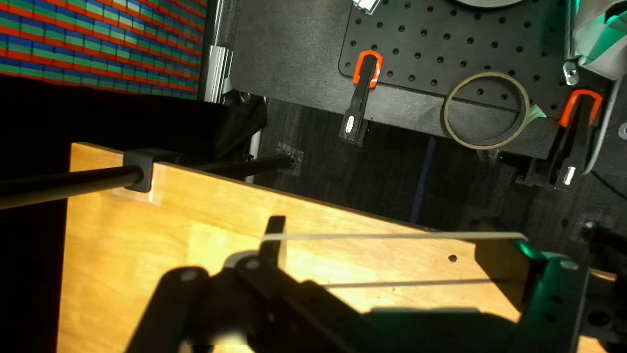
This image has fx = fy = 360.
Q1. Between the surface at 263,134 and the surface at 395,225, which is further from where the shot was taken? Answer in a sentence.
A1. Between the surface at 395,225 and the surface at 263,134, the greater distance from the camera belongs to the surface at 263,134.

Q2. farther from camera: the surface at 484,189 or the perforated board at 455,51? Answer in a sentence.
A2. Between the surface at 484,189 and the perforated board at 455,51, the more distant from the lens is the surface at 484,189.

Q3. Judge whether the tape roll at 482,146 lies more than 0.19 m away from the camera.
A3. Yes

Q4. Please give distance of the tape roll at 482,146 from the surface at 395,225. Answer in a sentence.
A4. The 3D distance between the tape roll at 482,146 and the surface at 395,225 comes to 0.139 m.

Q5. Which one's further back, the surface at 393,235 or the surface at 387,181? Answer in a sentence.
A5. Between the surface at 393,235 and the surface at 387,181, the greater distance from the camera belongs to the surface at 387,181.

